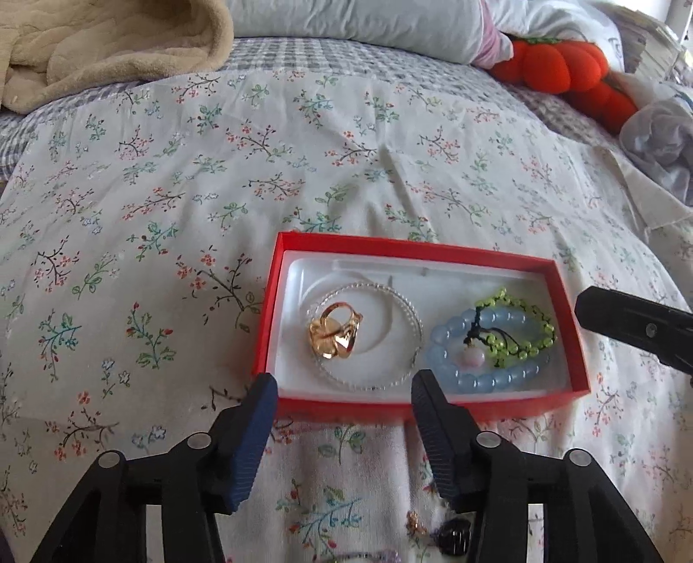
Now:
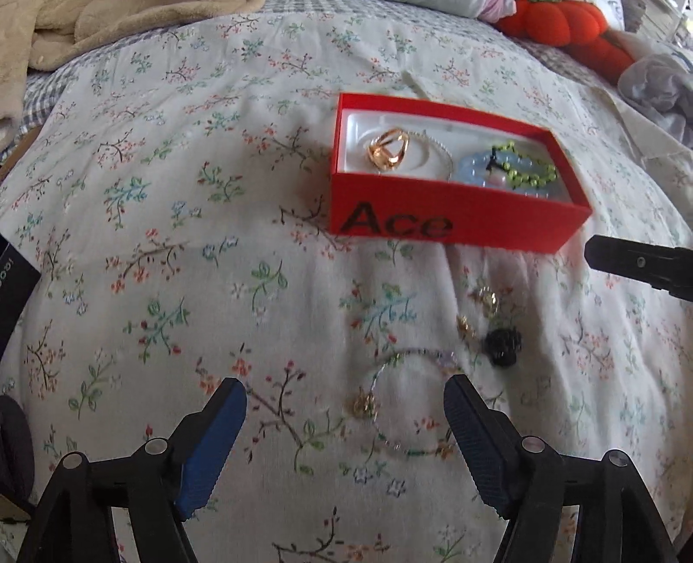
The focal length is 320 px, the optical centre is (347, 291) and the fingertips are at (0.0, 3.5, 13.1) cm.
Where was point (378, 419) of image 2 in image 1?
out of view
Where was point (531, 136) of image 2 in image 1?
[528, 269]
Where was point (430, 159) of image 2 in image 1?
[393, 329]
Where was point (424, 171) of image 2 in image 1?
[382, 352]
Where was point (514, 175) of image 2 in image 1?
[499, 347]
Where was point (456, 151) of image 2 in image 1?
[429, 312]
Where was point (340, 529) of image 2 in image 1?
out of view
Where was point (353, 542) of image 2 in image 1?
out of view
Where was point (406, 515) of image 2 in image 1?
out of view
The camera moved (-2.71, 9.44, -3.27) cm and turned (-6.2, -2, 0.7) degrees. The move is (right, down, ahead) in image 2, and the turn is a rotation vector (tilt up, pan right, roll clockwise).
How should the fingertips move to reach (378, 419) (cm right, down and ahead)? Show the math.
Match in image 1: out of view, so can't triangulate
Depth ≈ 15.8 cm
Right of the camera ≈ 1.7 cm
Down from the camera ≈ 6.7 cm
From the fingertips = (right, down, depth) − fingertips = (1.7, 6.7, 15.8) − (0.0, 3.5, 13.1) = (1.7, 3.2, 2.7) cm
If I closed now, would that point be between the fingertips? no
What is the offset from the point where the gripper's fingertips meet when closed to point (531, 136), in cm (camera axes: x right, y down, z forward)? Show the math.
Match in image 1: (528, 269)
Lens distortion: too large to triangulate
Depth ≈ 21.4 cm
Right of the camera ≈ 15.5 cm
Down from the camera ≈ -13.1 cm
From the fingertips = (right, down, depth) − fingertips = (15.5, -13.1, 21.4) − (0.0, 3.5, 13.1) = (15.5, -16.6, 8.3) cm
If I closed now, would that point be between the fingertips? no
